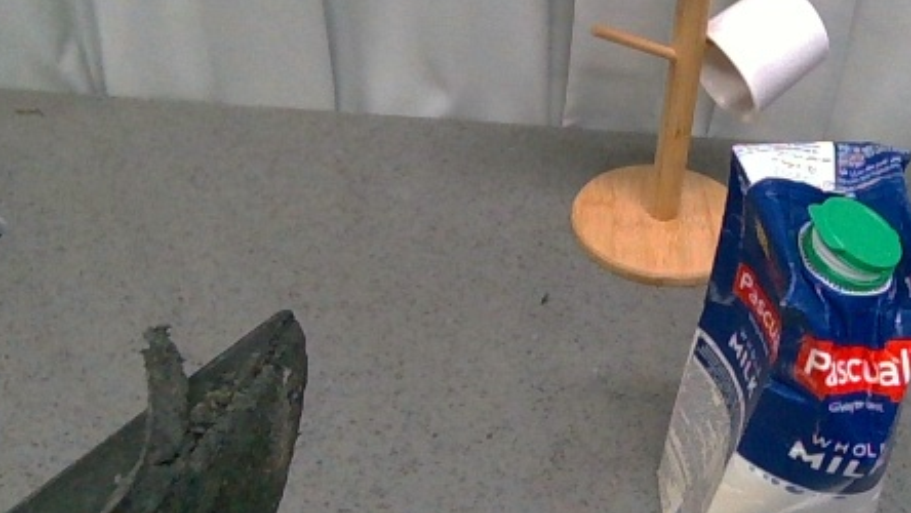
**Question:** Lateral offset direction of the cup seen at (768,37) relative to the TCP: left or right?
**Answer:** Right.

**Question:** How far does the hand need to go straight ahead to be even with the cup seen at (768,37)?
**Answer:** About 40.8 cm, forward only.

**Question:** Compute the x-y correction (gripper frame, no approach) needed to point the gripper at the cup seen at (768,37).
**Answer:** The gripper should go 11.7 cm right and 10.4 cm down.

